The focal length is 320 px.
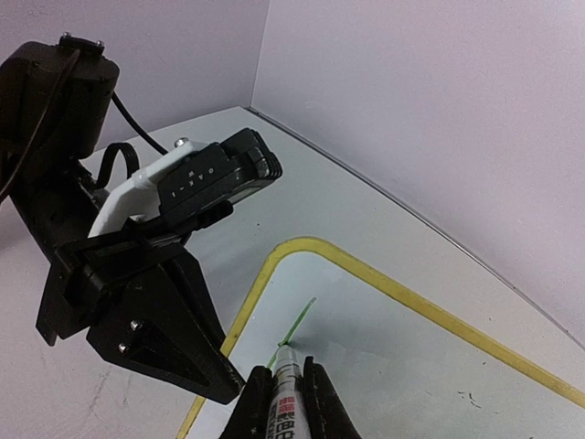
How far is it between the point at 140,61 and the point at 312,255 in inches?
19.98

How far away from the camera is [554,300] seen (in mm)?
412

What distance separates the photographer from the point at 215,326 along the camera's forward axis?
0.522ft

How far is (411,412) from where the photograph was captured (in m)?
0.120

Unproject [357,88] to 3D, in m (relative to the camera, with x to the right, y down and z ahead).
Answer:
(0.133, -0.246, 0.538)

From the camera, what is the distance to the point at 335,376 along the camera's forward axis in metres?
0.131

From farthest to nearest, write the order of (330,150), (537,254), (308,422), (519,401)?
(330,150) > (537,254) > (519,401) > (308,422)

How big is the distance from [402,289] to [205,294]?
0.344 feet

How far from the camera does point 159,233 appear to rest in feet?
0.559

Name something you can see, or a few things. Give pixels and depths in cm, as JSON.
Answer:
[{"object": "white marker", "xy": [287, 403], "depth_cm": 6.8}]

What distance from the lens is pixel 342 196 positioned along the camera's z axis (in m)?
0.512

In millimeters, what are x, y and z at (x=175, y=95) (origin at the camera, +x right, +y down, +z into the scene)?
(-217, -246, 559)

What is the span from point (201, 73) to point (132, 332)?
22.42 inches

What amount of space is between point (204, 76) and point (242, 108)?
155mm

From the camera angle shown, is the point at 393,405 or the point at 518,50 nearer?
the point at 393,405

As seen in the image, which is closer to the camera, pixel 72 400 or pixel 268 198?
pixel 72 400

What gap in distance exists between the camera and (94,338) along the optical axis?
0.144m

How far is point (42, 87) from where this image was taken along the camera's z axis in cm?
11.7
